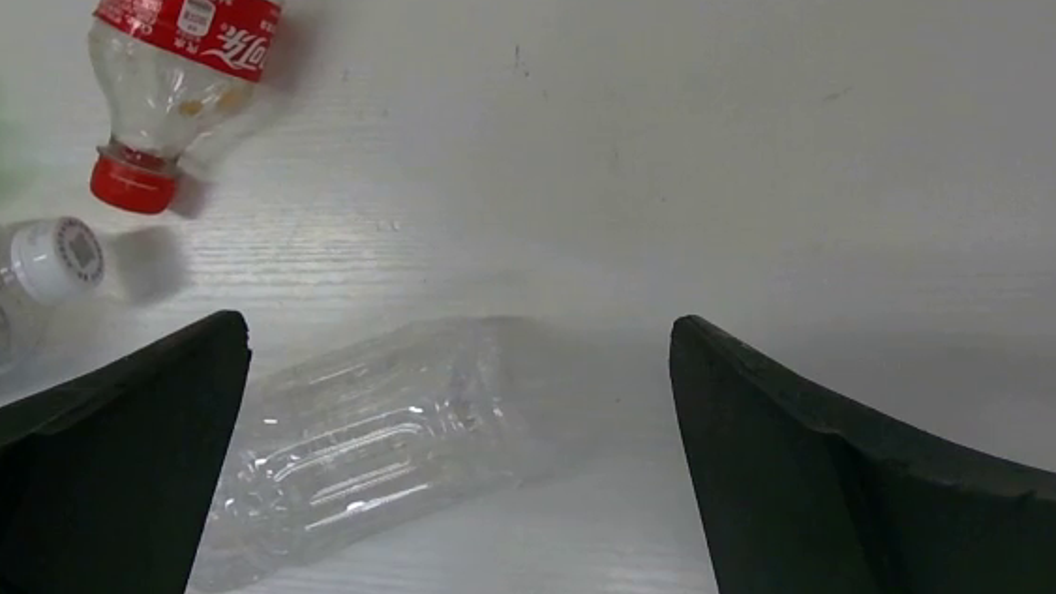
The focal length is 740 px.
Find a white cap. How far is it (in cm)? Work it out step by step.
Position in the image: (57, 252)
Edges: (44, 221), (70, 299)
Size in pixels = √((70 - 44)² + (299 - 221)²) = 82 px
True size ≈ 3.0 cm
Depth = focal length × true size / size in pixels = 740 × 3.0 / 82 = 27.1 cm
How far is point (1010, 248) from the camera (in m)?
0.272
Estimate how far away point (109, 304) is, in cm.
30.5
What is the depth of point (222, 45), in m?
0.265
